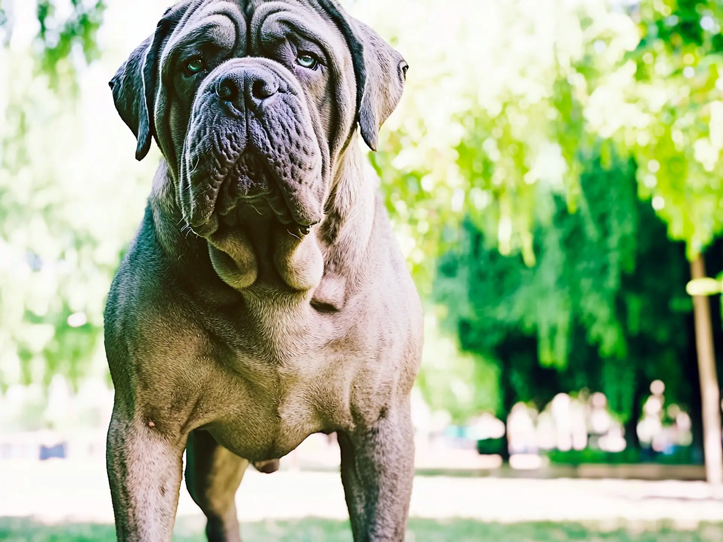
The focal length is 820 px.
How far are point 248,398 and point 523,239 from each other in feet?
24.4

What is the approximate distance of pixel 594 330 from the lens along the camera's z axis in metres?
17.0

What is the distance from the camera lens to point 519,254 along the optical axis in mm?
18781

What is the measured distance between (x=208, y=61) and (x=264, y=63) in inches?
7.1

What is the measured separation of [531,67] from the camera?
7938 mm

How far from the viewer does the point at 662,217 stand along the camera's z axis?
9969 mm

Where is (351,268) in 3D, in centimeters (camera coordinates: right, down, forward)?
(-3, -1, 243)

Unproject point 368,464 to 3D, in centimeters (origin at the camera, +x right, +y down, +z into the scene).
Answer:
(2, 60, 253)

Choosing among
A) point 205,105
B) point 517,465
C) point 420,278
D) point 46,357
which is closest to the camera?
point 205,105

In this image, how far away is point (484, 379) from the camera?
71.5 ft

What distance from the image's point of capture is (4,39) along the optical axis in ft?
20.8

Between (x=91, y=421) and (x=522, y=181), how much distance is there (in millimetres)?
33406

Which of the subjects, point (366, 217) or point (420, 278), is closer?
point (366, 217)

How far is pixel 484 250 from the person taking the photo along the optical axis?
63.4 feet

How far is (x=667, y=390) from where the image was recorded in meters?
19.7

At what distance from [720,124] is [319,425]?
587cm

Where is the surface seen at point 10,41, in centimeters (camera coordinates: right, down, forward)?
(-278, -182, 652)

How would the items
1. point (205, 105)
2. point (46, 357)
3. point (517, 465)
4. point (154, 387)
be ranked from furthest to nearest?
point (517, 465)
point (46, 357)
point (154, 387)
point (205, 105)

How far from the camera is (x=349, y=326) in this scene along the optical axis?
7.88ft

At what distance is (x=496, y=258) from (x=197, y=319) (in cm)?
1744

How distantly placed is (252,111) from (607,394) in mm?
18532

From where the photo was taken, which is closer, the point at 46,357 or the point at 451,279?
the point at 46,357

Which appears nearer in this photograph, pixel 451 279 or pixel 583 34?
pixel 583 34
